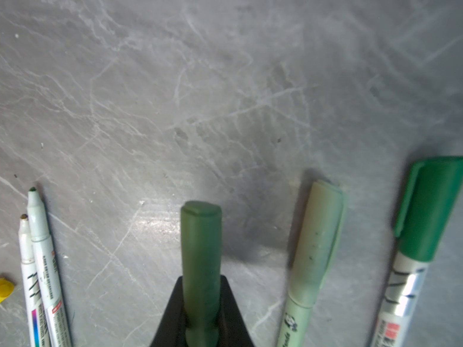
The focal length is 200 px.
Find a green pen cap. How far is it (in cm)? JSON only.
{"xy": [196, 280], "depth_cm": 6.8}
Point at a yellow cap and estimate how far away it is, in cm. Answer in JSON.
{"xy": [0, 289], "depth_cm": 14.0}
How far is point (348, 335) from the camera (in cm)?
10.9
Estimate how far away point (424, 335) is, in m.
0.102
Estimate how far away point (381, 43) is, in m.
0.077
